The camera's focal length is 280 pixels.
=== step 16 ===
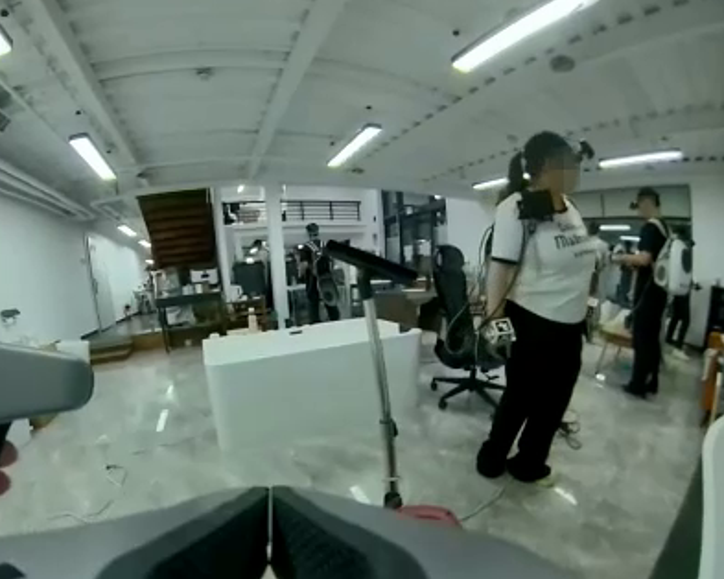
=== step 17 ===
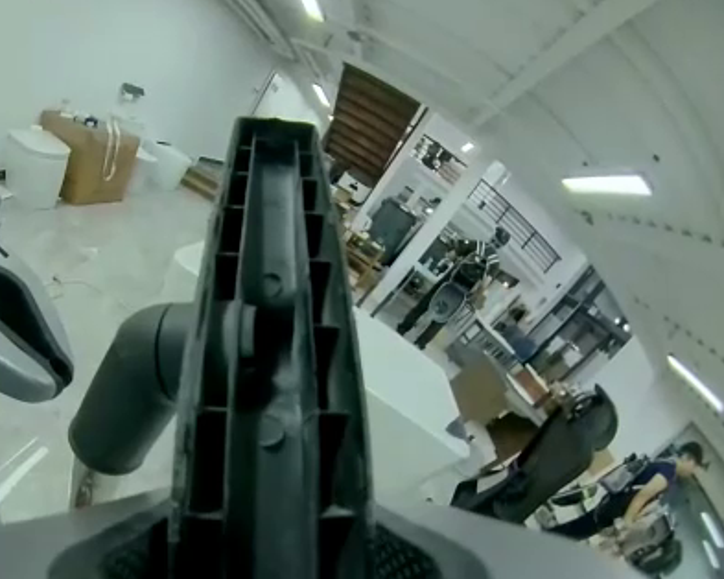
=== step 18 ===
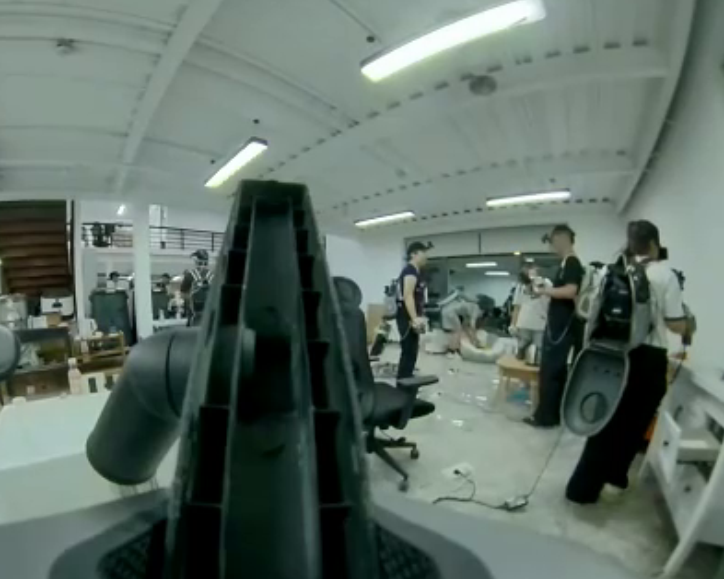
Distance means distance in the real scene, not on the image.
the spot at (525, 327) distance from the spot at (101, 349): 5.34 m
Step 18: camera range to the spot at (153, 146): 2.53 m
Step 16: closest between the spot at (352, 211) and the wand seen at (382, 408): the wand seen at (382, 408)
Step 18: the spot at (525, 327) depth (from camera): 3.21 m
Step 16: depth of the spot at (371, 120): 3.51 m
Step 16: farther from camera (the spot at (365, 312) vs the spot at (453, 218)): the spot at (453, 218)
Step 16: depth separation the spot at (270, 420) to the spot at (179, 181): 2.51 m
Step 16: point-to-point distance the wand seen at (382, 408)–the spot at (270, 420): 0.95 m
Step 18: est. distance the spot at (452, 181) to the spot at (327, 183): 1.86 m
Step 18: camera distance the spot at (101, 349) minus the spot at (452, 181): -1.75 m
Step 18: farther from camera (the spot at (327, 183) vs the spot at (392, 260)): the spot at (392, 260)
